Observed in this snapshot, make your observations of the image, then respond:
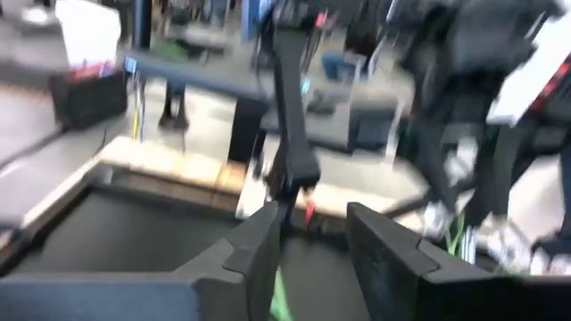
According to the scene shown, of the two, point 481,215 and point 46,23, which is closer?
point 481,215

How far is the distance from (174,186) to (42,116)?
2.184 m

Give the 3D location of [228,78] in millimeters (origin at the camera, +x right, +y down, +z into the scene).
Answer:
(-167, -237, 811)

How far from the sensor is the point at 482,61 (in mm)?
207

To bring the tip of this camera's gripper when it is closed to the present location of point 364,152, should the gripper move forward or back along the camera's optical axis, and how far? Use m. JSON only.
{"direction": "forward", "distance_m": 0.161}

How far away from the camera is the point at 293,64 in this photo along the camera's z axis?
0.499m

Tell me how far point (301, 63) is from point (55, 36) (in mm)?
4190

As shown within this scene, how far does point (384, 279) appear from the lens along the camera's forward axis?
0.244ft

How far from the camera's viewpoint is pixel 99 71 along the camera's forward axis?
2031mm

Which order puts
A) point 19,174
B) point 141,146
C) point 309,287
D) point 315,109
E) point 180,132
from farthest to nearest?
point 180,132 → point 19,174 → point 315,109 → point 141,146 → point 309,287

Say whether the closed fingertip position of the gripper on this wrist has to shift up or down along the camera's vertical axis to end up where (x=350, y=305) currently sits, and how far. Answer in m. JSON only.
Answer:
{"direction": "down", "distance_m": 0.215}

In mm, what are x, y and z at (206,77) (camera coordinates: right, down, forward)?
(-223, -235, 788)

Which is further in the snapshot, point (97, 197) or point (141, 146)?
point (141, 146)

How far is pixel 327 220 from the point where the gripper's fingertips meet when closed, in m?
0.508

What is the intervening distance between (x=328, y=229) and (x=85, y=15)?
2.843m

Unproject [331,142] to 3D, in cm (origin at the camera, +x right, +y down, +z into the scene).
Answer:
(12.5, -6.1, 83.6)

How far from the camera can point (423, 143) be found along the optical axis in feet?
0.782

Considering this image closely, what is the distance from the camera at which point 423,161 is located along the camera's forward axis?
24.4cm

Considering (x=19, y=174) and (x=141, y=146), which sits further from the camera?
(x=19, y=174)

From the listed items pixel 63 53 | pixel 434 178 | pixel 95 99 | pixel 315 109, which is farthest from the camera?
pixel 63 53

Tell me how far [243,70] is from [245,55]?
0.506ft

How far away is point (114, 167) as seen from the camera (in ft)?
1.902

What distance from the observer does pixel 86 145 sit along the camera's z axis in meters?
1.931

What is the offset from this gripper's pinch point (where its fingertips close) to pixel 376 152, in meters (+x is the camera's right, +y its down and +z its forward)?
(0.072, -0.030, 0.161)

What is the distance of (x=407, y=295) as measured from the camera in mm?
63

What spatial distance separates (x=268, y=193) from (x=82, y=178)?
34.9 centimetres
